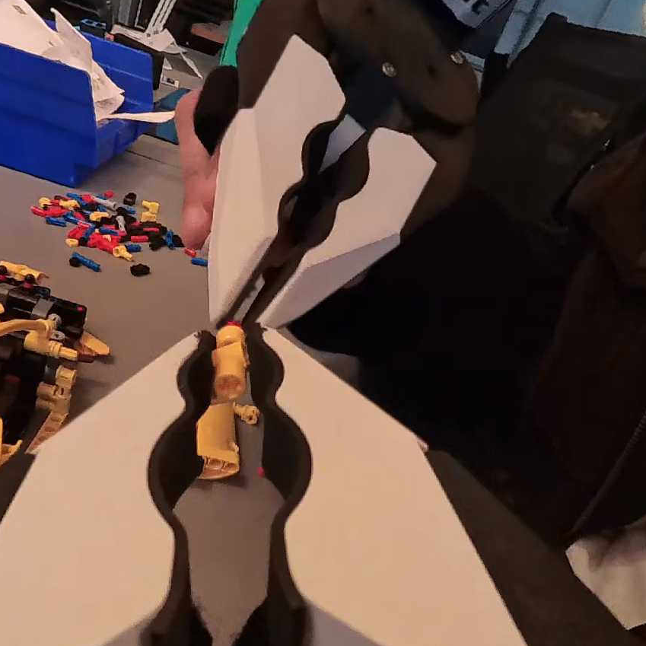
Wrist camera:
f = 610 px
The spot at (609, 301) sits 345 mm from the camera.
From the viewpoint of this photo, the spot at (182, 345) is 121 mm away.
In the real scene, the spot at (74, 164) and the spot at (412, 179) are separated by 428 mm, point to point.
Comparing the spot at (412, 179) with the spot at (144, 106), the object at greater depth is the spot at (144, 106).
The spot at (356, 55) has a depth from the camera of 220 mm.
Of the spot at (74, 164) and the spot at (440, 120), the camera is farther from the spot at (74, 164).
